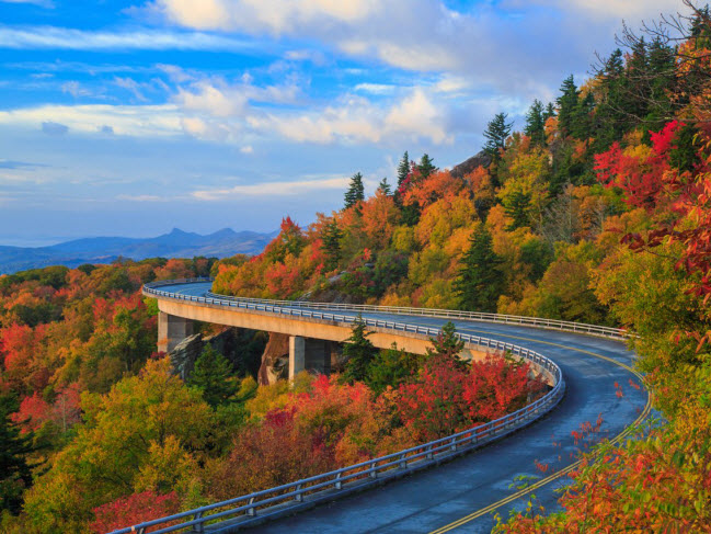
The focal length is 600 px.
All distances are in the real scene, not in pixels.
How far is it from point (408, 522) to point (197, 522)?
213 inches

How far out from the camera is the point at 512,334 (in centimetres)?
4989

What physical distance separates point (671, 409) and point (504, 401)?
1051 centimetres

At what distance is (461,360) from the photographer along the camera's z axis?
132 ft

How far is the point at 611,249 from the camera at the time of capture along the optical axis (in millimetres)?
58789

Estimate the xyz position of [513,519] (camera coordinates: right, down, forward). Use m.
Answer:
(2.45, 3.91, 9.28)

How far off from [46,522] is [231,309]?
42.6 m

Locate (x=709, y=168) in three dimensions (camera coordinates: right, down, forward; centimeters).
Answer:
(546, -152, 922)

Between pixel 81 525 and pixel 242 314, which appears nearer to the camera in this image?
pixel 81 525

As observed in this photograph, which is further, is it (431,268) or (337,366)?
(431,268)

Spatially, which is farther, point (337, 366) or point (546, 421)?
point (337, 366)

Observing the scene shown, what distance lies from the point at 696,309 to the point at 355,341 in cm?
2897

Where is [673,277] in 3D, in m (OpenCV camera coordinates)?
(12.14, 0.42, 22.85)

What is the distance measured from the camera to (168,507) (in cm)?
2373

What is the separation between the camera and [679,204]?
7.22 m

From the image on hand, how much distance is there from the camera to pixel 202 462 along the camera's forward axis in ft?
104

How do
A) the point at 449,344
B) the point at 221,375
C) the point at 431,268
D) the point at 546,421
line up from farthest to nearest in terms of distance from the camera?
the point at 431,268 → the point at 221,375 → the point at 449,344 → the point at 546,421

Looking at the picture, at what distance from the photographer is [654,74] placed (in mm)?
7786

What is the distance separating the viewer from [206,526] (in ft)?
49.3

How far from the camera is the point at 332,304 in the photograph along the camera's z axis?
72565 millimetres

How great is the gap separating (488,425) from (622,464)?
16166 millimetres

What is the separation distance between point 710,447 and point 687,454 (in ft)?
1.07

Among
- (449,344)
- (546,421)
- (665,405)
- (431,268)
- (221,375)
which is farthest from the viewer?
(431,268)
